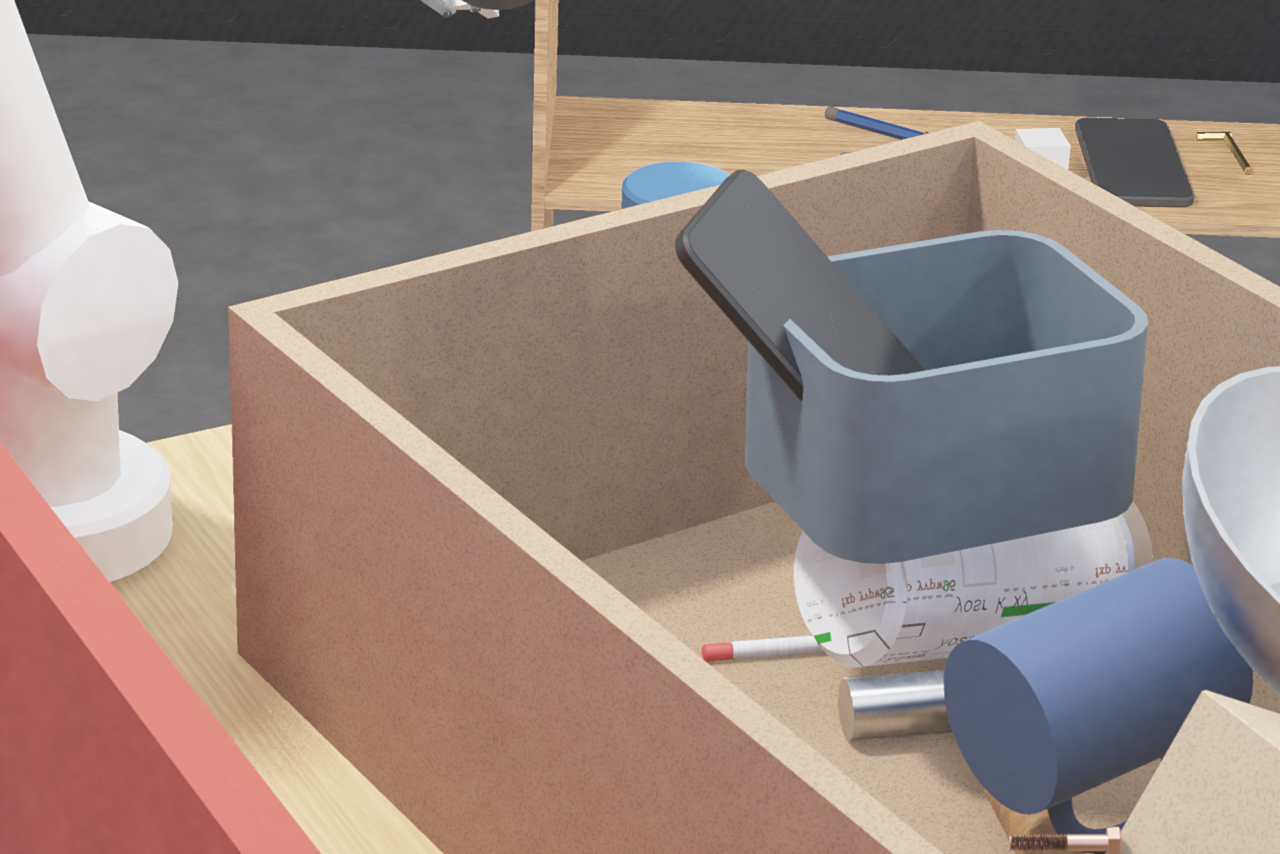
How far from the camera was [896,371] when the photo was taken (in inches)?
57.10

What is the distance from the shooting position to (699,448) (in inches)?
63.37

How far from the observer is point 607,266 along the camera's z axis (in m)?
1.53

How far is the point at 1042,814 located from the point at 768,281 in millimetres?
243

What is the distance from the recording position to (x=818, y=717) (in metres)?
1.49

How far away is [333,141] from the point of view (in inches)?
164.31

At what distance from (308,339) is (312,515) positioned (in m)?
0.08

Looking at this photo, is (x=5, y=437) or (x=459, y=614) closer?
(x=459, y=614)

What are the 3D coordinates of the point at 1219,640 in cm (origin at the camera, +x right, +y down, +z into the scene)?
(22.4, 8.2, 133.5)

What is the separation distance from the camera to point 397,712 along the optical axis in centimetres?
139.9

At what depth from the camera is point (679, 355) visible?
157.8cm

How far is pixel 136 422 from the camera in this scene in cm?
353.0

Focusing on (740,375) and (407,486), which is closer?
(407,486)

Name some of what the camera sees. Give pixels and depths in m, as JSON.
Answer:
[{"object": "mug", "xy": [1088, 688], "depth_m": 1.307}]

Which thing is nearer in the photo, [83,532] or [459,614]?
[459,614]

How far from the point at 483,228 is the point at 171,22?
2.262ft

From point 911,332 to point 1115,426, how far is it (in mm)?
119

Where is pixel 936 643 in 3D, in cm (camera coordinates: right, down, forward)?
(12.5, 9.1, 146.1)
